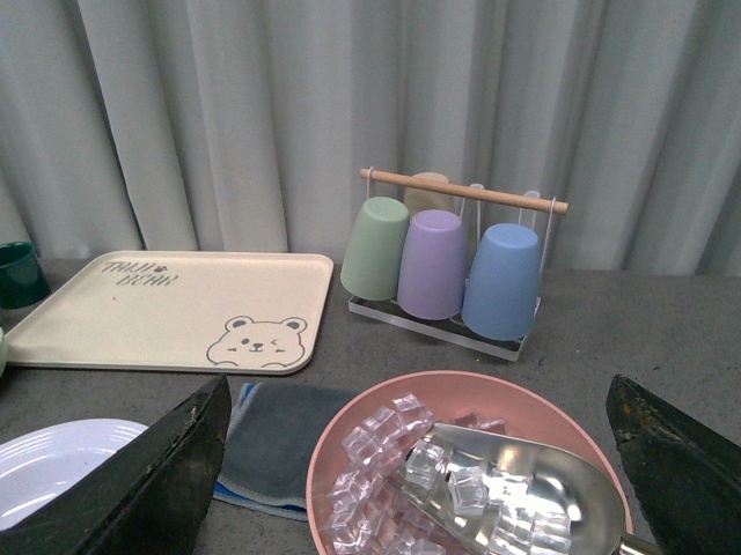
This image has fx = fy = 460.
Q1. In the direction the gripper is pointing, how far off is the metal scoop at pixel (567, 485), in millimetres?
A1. 114 millimetres

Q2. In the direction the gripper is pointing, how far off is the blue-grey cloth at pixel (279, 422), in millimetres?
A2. 240 millimetres

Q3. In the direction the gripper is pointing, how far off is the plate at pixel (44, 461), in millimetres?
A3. 184 millimetres

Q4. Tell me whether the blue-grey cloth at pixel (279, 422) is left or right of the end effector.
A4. Left

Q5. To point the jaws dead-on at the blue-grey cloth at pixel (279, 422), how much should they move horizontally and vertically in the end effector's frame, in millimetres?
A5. 97 millimetres left, then 268 millimetres down

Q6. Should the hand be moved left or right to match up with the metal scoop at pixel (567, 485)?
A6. Right

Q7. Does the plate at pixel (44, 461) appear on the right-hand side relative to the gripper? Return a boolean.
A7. False

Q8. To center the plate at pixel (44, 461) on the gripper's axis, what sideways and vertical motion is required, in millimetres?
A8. 288 millimetres left, then 258 millimetres down

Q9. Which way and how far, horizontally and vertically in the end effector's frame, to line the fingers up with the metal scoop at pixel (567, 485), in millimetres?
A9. 118 millimetres right, then 190 millimetres down

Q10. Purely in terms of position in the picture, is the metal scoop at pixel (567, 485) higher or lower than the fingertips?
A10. Lower

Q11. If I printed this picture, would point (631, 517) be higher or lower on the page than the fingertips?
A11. Lower

